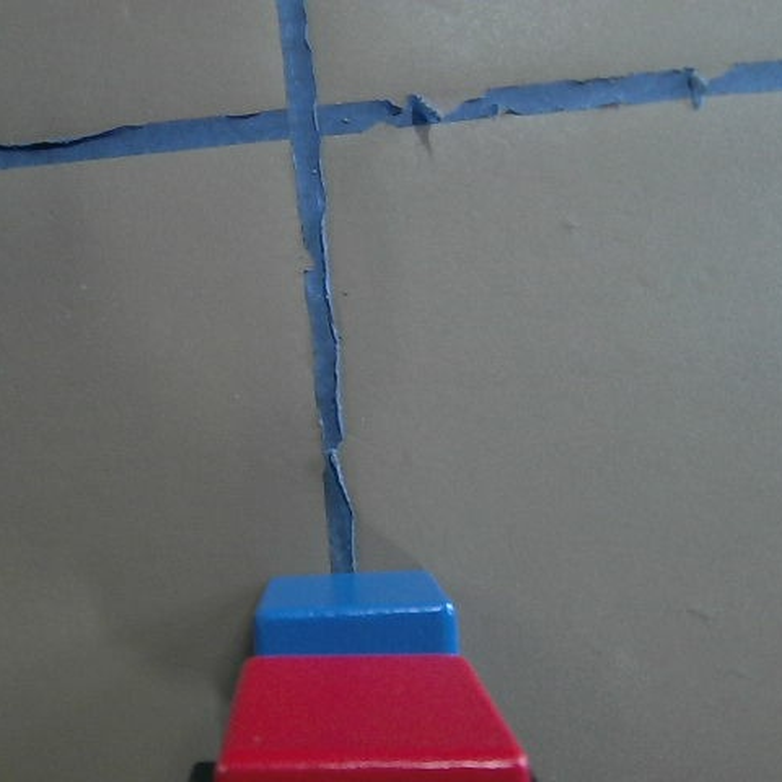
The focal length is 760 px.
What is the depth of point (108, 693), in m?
0.234
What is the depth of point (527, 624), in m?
0.233
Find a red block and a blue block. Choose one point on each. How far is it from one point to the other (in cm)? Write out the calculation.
Red block: at (372, 717), depth ≈ 14.1 cm
Blue block: at (352, 613), depth ≈ 18.5 cm
Difference in the image plane ≈ 0.7 cm
Depth difference = 18.5 - 14.1 = 4.4 cm
Straight-line distance = sqrt(difference in the image plane^2 + depth difference^2) = sqrt(0.7^2 + 4.4^2) = 4.5 cm
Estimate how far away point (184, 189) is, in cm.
24.2
